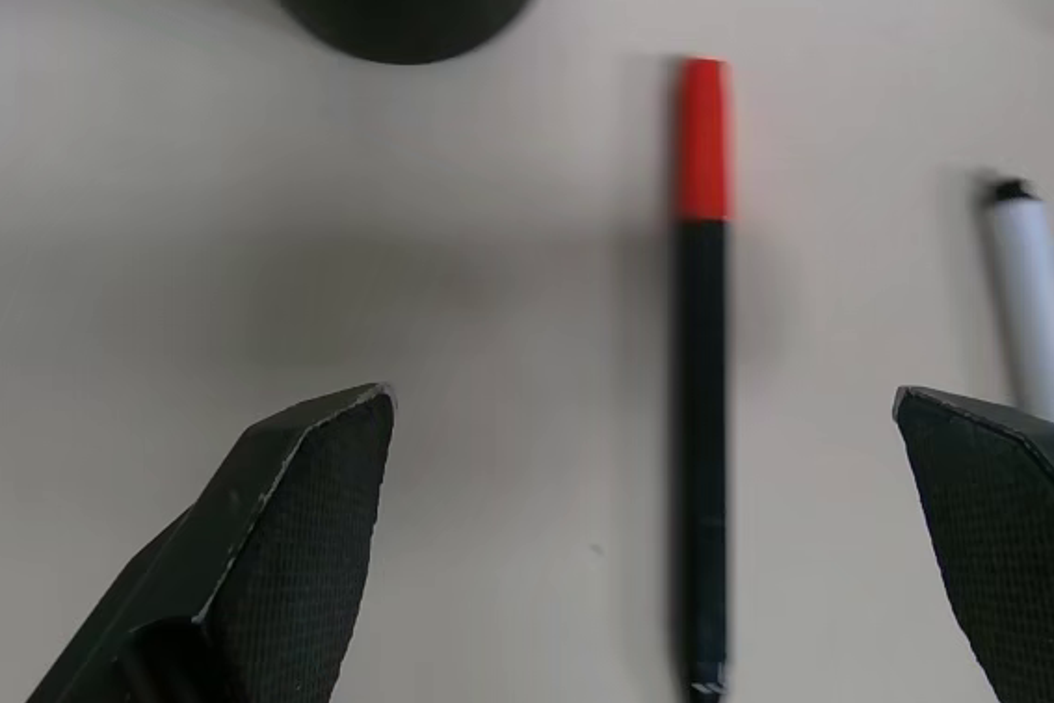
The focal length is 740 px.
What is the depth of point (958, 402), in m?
0.09
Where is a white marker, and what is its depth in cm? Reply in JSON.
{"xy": [1051, 395], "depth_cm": 16.0}
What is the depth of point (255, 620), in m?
0.06
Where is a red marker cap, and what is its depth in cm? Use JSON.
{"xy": [703, 190], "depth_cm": 15.4}
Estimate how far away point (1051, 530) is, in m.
0.07
